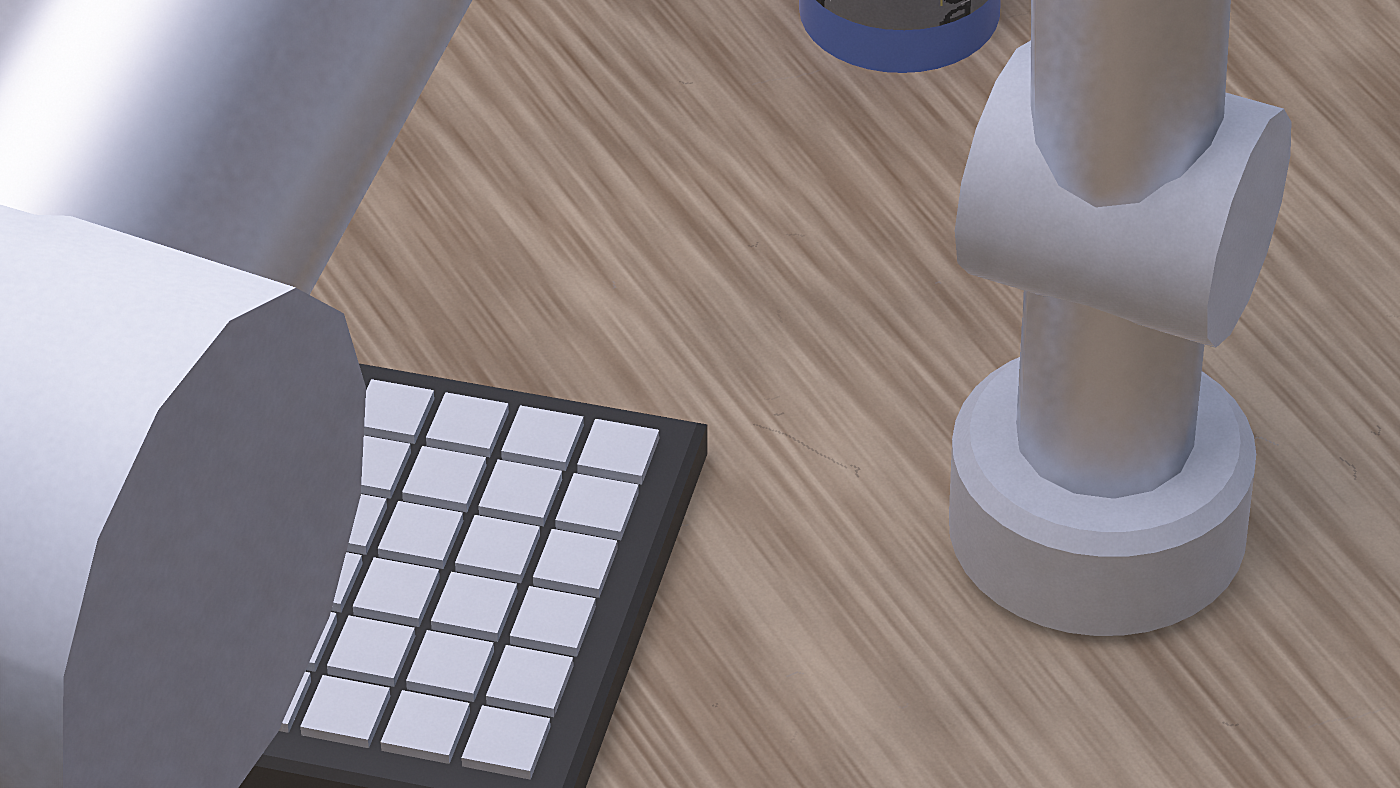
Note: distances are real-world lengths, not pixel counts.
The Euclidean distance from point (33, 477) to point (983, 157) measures 56.8 centimetres.
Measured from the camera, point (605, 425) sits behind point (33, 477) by 65.2 centimetres.
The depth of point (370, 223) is 107.8 centimetres.
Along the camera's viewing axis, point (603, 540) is 97.2 centimetres out.
